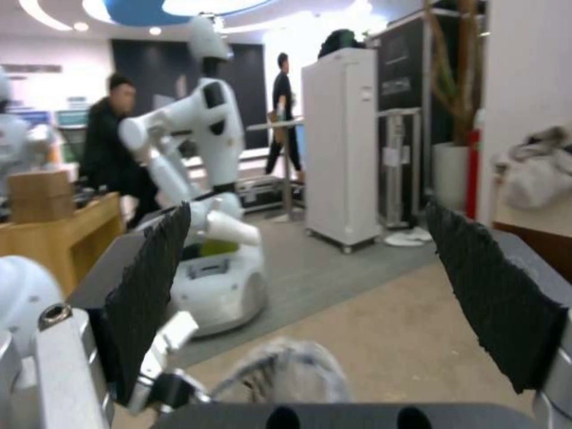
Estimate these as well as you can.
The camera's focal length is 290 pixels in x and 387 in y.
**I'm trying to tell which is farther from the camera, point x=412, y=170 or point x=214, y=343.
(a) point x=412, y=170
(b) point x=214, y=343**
(a)

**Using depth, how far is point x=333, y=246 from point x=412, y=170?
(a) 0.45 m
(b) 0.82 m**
(b)

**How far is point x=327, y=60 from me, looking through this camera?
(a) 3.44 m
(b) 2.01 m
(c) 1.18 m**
(b)

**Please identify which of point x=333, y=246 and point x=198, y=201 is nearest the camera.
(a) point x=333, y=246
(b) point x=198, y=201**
(b)

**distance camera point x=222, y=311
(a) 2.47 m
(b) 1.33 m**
(b)

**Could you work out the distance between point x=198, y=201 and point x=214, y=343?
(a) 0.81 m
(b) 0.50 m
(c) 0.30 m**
(b)

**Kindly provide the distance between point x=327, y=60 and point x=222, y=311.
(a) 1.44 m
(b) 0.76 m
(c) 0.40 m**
(a)

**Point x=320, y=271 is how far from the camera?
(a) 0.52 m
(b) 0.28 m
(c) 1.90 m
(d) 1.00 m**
(c)

